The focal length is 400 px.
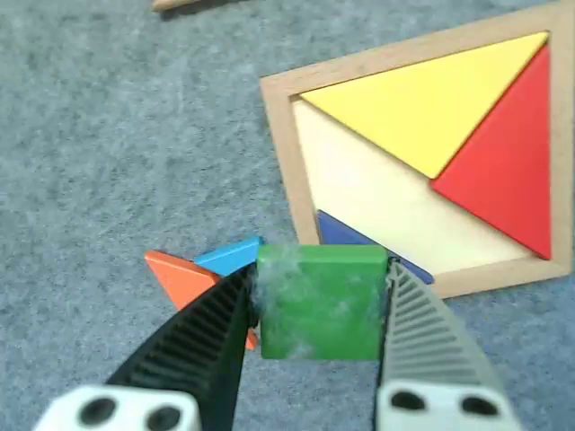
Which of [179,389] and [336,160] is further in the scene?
[336,160]

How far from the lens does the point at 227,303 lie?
11.3 centimetres

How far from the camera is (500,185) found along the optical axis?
176 millimetres

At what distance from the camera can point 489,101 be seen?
0.539 feet

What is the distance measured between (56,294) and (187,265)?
78 millimetres

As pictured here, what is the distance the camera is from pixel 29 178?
0.640 ft

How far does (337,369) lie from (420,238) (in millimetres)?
89

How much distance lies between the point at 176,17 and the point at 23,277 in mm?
155

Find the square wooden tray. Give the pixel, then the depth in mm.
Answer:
(276, 135), 174 mm

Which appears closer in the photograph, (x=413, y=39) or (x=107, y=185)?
(x=413, y=39)

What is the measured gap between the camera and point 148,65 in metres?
0.175

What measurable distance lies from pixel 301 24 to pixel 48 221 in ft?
0.503

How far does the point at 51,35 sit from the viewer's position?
17.2 centimetres

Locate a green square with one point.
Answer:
(320, 311)

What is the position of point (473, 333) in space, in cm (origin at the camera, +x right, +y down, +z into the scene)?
(9.8, 6.2, 21.5)

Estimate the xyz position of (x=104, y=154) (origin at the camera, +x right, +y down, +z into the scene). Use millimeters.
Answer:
(-85, -28, 190)

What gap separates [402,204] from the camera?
190 millimetres

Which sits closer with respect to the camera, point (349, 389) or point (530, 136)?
point (530, 136)

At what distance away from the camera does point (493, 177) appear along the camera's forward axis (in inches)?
6.87
